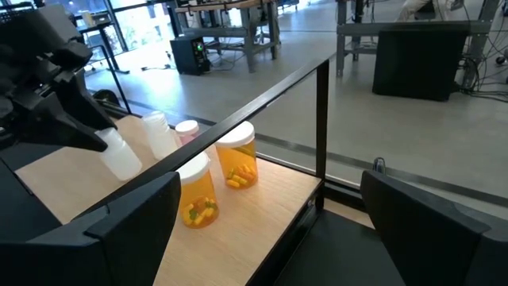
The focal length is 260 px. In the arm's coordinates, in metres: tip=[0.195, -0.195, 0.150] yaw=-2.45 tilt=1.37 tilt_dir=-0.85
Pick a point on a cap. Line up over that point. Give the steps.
Cap: at (193, 170)
Going straight down, the gripper lands: below the image
Offset right in the image ≈ -0.069 m
Offset up in the image ≈ 0.094 m
Image right, in the arm's axes = (cos(yaw), sin(yaw)) = (cos(-2.45), sin(-2.45)) = (-0.770, -0.638)
Image up, in the arm's axes = (-sin(yaw), cos(yaw)) = (0.638, -0.770)
Move = offset right × image right + offset up × image up = -0.069 × (-0.770, -0.638) + 0.094 × (0.638, -0.770) = (0.113, -0.028) m
Goal = tip + move = (0.195, -0.195) + (0.113, -0.028) = (0.308, -0.223) m
Distance to move = √(0.113² + (-0.028)²) = 0.116 m
Lined up before the move (within 0.02 m)? 0.116 ≥ 0.02, so no
